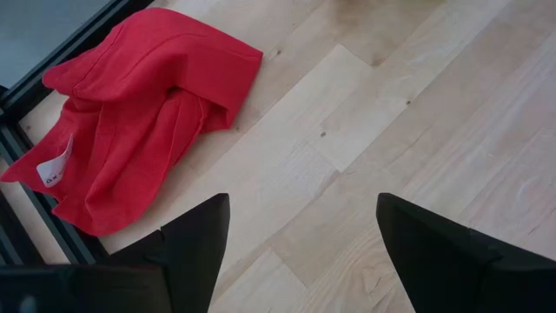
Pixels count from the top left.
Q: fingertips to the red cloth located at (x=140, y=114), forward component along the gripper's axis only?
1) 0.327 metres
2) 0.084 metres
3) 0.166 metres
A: 3
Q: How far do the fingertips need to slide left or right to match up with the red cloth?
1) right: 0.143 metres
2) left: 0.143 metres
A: 2
